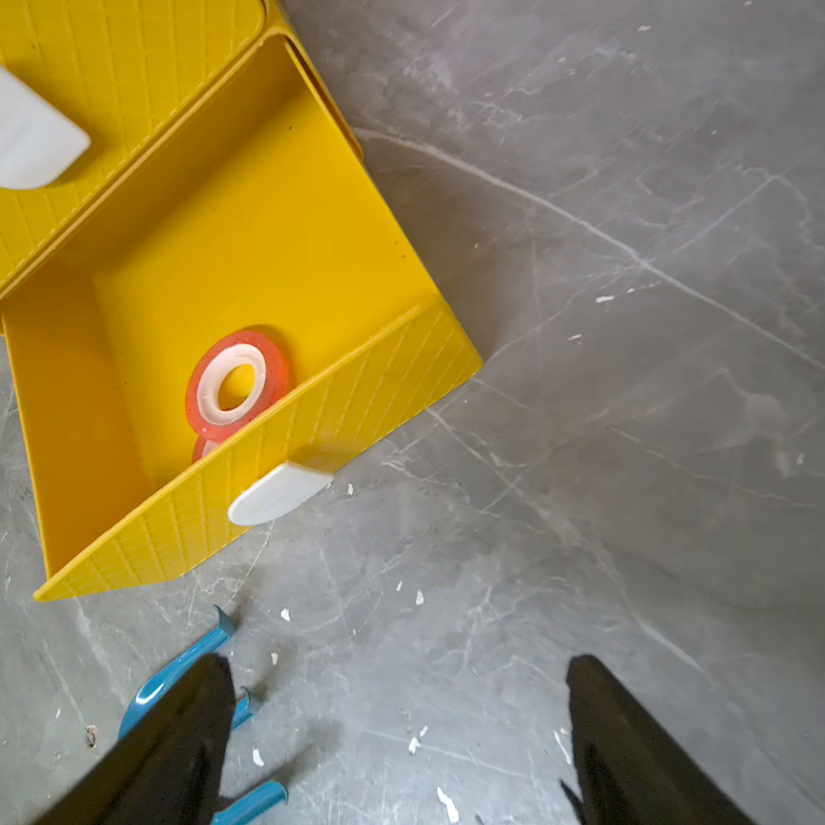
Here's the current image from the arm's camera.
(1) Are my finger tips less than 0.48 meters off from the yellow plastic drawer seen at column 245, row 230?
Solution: yes
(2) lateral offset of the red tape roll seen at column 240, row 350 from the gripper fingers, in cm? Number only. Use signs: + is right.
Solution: -8
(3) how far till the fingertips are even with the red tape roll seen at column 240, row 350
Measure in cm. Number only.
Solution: 16
